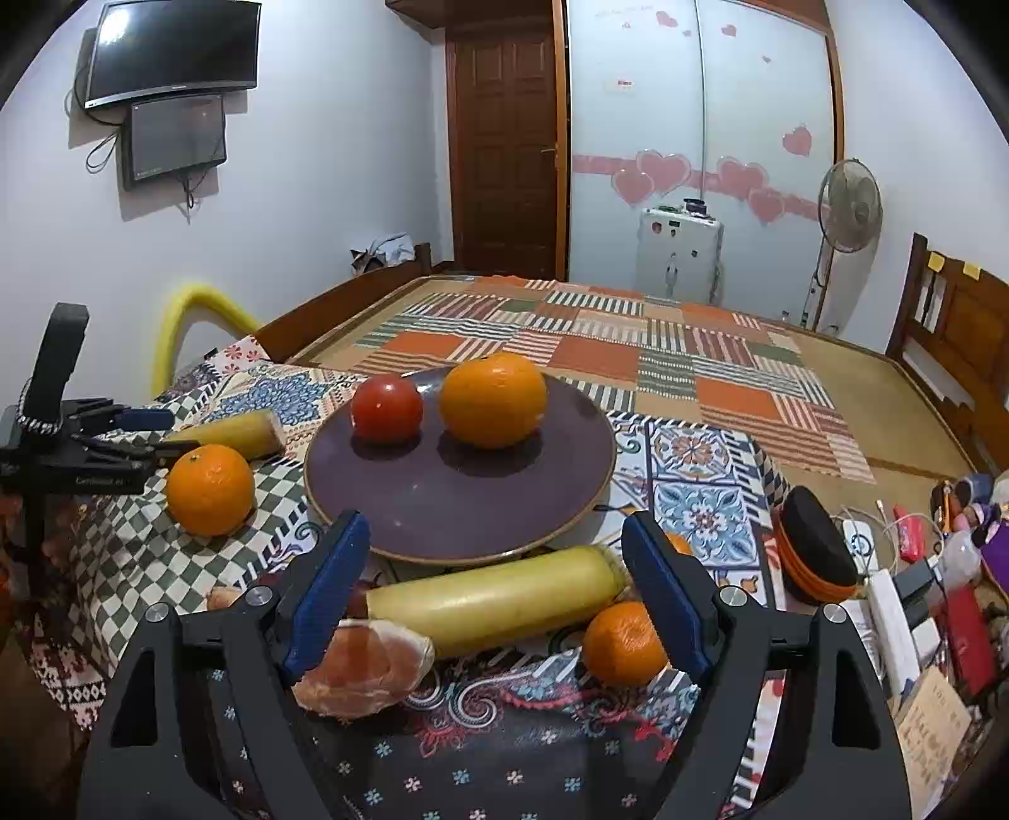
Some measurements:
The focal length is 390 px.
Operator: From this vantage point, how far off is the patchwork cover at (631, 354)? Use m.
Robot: 0.821 meters
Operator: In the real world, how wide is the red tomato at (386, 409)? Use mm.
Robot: 48 millimeters
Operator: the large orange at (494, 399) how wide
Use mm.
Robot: 67 millimeters
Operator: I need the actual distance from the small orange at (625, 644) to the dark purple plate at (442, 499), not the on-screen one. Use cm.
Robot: 13.0 centimeters
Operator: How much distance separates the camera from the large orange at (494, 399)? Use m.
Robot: 0.224 meters
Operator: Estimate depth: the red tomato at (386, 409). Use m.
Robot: 0.241 meters
